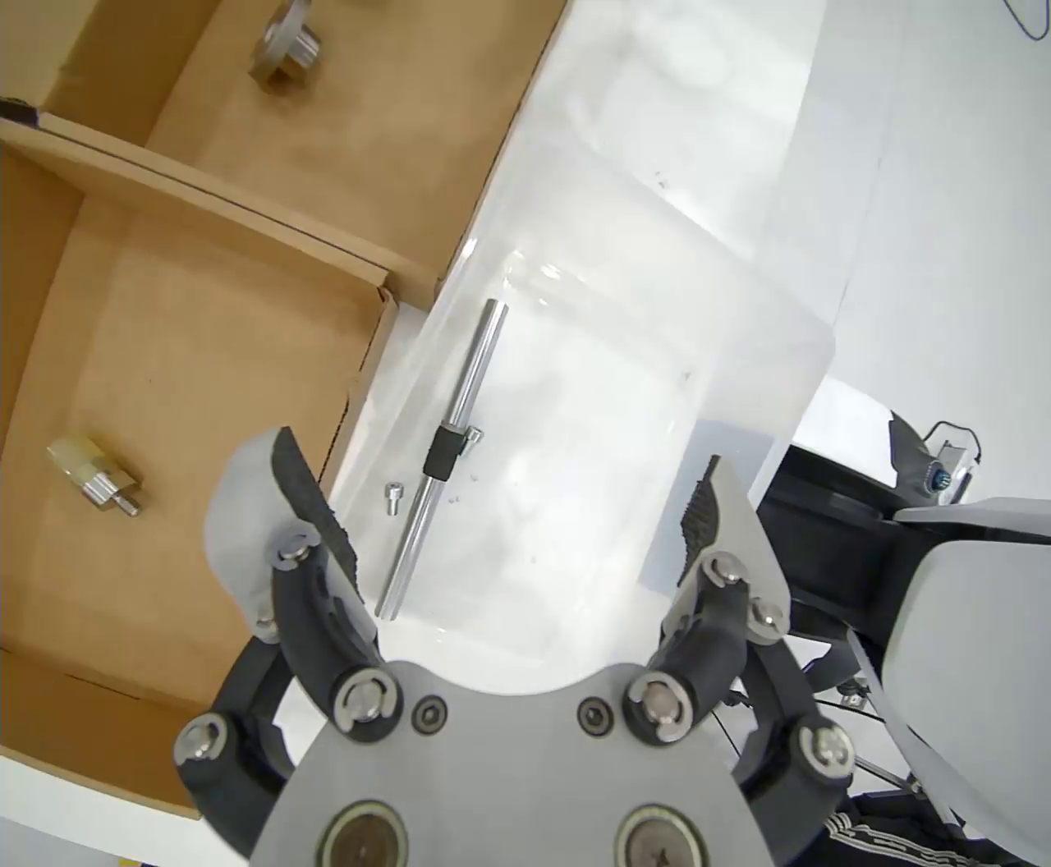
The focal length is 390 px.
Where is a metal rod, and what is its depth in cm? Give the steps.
Position in the image: (459, 401)
Edge pixels: (382, 618), (503, 303)
Size in pixels = sqrt((503 - 382)^2 + (618 - 303)^2) = 337 px
Actual size ≈ 23.4 cm
Depth = focal length * actual size / size in pixels = 390 * 23.4 / 337 = 27.1 cm
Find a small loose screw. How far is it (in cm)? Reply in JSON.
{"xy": [392, 494], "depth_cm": 26.6}
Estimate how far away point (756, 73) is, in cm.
28.9
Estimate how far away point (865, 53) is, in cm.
97.3
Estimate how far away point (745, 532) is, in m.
0.093
